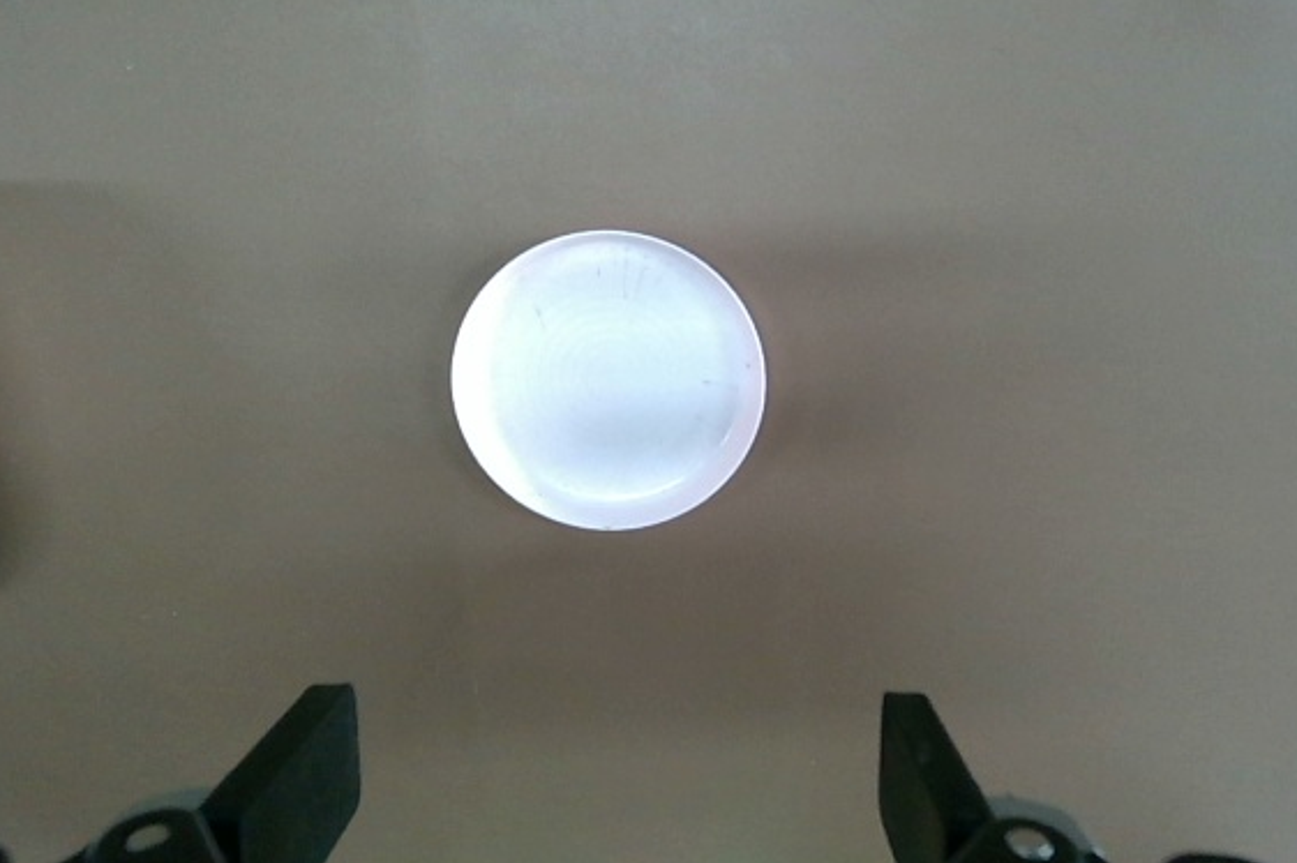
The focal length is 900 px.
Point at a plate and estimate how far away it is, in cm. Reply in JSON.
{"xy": [605, 365], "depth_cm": 54.3}
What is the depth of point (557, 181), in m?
0.513
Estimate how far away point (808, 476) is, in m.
0.569
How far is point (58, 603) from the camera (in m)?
0.580
